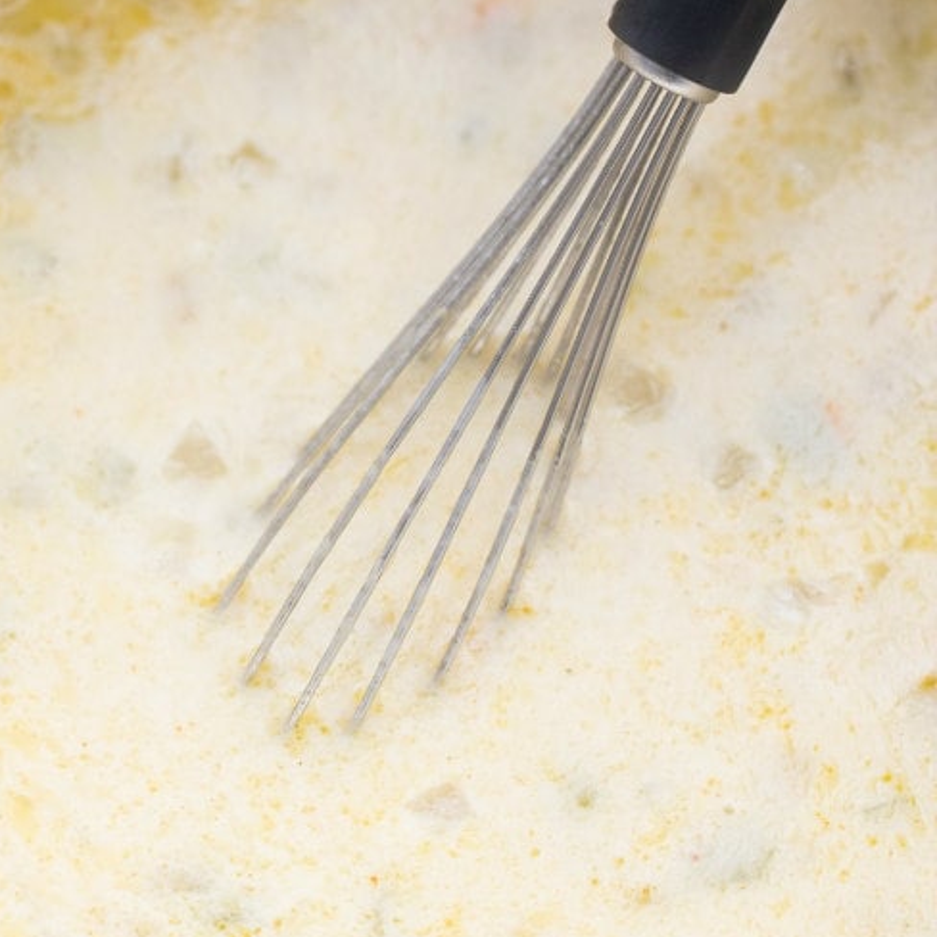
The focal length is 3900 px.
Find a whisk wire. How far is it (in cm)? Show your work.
Pixel: (559, 298)
Edge pixels: (288, 720), (667, 85)
Span in the image = √((667 - 288)² + (720 - 85)²) = 740 px
Real span ≈ 10.0 cm
Depth = focal length · real span / span in the image = 3900 · 10.0 / 740 = 52.7 cm
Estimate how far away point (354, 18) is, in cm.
56.5
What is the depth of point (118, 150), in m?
0.553
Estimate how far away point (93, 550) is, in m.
0.525
